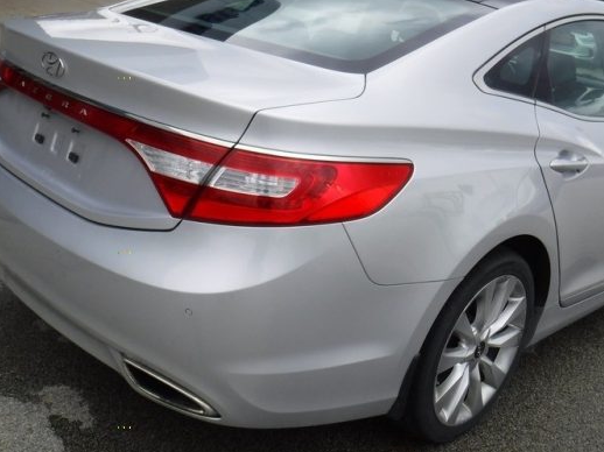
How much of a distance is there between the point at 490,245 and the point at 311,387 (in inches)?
28.8

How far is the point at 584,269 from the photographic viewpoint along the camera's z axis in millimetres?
3196

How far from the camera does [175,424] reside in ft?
9.07

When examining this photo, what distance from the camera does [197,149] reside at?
211 centimetres

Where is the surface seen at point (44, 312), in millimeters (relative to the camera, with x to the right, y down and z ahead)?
(-786, 265, 2538)

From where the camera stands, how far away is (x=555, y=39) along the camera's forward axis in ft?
9.96

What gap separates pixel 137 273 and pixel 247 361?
0.37 m

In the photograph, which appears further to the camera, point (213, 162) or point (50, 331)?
point (50, 331)

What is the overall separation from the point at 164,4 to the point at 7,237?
47.2 inches

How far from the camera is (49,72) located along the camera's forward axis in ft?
8.16

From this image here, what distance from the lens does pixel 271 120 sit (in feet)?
6.82

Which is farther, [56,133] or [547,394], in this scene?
[547,394]

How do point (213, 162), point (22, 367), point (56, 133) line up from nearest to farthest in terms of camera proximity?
point (213, 162) < point (56, 133) < point (22, 367)

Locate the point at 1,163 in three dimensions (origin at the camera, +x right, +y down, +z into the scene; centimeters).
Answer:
(-97, -20, 266)

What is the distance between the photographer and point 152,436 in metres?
2.68

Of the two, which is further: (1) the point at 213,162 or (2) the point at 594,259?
(2) the point at 594,259

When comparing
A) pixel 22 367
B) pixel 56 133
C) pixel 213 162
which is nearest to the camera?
pixel 213 162

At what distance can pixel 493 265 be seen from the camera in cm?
260

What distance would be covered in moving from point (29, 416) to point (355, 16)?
5.79 ft

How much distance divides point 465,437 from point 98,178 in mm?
1584

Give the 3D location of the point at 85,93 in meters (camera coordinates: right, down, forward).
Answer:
(-0.62, -0.38, 2.36)

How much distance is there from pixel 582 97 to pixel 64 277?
6.80 feet

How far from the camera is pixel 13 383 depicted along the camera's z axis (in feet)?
9.34
